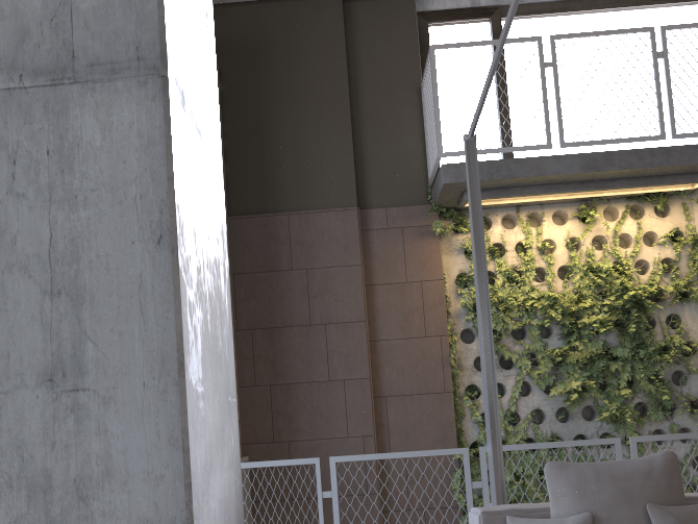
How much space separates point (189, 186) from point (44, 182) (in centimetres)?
19

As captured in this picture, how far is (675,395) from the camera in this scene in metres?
8.18

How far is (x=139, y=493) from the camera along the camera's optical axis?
996 mm

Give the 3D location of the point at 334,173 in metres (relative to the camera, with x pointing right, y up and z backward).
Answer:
(-0.13, 0.78, -8.28)

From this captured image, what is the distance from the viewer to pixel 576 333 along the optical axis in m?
8.21

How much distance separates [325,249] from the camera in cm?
814

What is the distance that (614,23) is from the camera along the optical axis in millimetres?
8829

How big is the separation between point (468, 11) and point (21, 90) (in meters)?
8.15

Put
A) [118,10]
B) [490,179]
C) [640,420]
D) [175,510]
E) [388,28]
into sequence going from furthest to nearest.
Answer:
[388,28] > [640,420] > [490,179] > [118,10] > [175,510]

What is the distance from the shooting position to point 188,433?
101 centimetres

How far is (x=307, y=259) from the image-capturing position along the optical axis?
8125 mm

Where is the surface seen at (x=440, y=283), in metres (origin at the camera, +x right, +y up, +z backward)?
(0.81, -0.20, -8.22)

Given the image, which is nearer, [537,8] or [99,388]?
[99,388]

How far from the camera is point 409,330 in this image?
26.7ft

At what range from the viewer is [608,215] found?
8.67m

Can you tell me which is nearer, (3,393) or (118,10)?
(3,393)

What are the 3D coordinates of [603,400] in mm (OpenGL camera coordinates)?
(2229, -1218, -8047)

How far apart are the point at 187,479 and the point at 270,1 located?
803 cm

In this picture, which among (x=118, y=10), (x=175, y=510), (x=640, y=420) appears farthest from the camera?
(x=640, y=420)

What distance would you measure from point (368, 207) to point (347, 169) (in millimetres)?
392

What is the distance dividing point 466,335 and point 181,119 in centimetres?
746

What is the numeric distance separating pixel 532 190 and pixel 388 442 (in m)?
2.47
